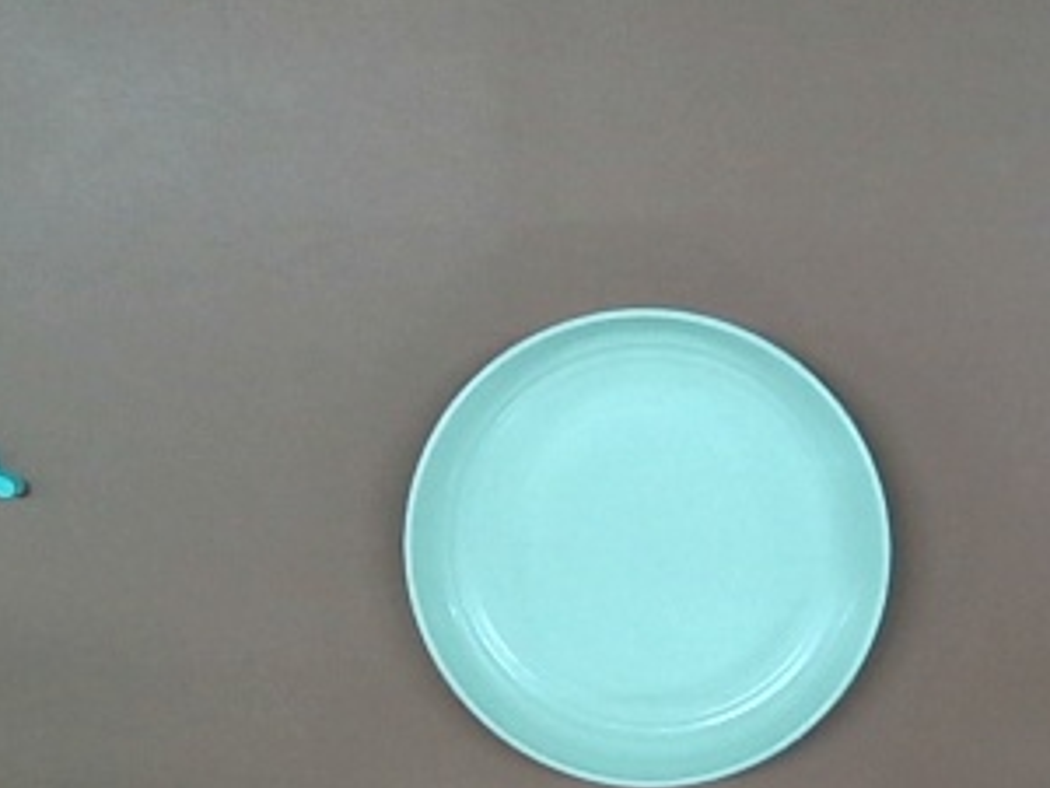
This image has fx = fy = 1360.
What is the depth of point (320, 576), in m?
0.586
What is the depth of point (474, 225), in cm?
55.5
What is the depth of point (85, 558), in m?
0.588
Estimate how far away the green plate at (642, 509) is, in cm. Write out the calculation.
Real size ≈ 19.7 cm
Edges: (407, 548), (887, 548)
Apparent size = 887 − 407 = 480 px
Distance from the camera = focal length × real size ÷ apparent size = 1360 × 19.7 ÷ 480 = 55.8 cm
